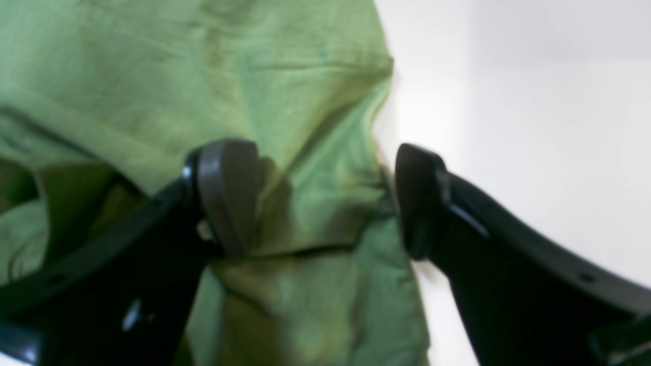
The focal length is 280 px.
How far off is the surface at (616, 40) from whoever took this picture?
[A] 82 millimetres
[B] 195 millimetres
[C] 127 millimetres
C
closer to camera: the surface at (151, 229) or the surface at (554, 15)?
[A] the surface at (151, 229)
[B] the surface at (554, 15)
A
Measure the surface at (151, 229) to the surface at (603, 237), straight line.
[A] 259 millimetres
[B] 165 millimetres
B
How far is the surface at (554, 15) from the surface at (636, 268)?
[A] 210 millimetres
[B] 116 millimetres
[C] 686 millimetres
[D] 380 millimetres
B
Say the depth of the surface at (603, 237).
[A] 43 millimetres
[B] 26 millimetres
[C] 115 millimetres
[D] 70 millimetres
C
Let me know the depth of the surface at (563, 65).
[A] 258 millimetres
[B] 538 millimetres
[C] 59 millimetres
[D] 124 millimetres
D
